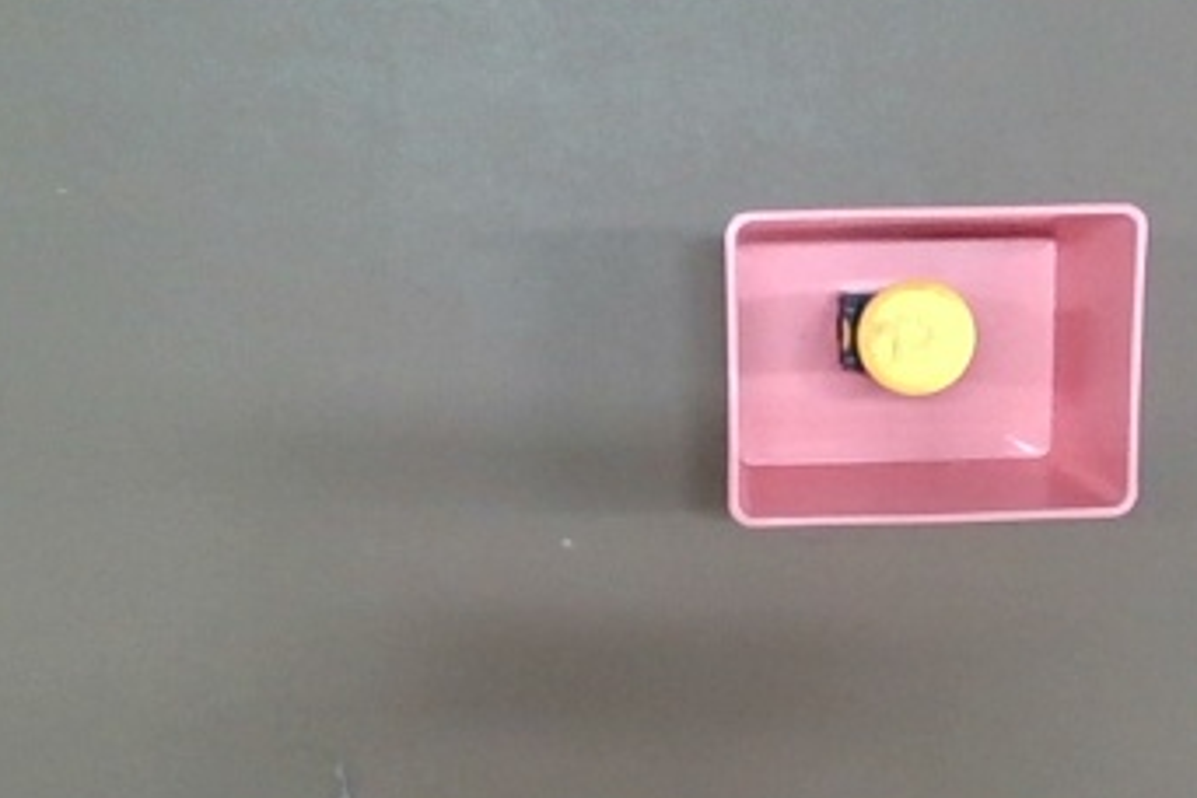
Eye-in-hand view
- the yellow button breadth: 40 millimetres
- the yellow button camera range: 452 millimetres
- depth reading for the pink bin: 543 millimetres
